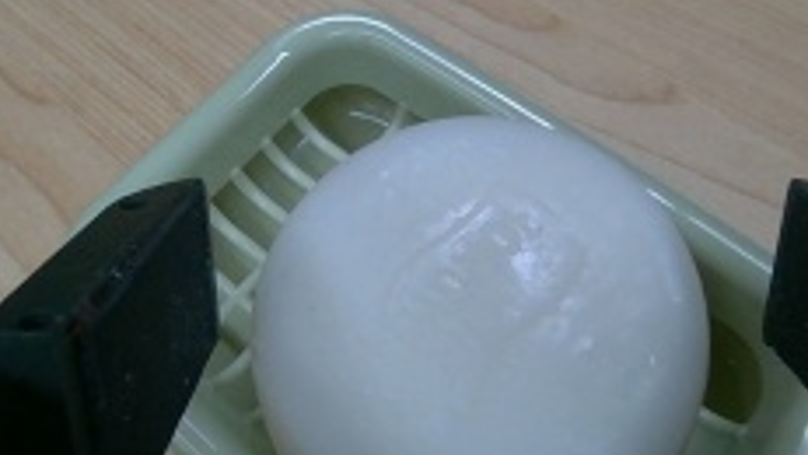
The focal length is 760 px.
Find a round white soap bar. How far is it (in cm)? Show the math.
Position in the image: (484, 320)
Edges: (253, 346), (704, 346)
Size in the image = 704 - 253 = 451 px
Physical size ≈ 6.2 cm
Depth = focal length * physical size / size in the image = 760 * 6.2 / 451 = 10.4 cm
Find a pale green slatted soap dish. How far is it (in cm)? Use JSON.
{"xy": [344, 82], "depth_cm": 15.7}
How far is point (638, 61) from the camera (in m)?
0.182
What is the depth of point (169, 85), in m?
0.186
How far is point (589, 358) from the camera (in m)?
0.099
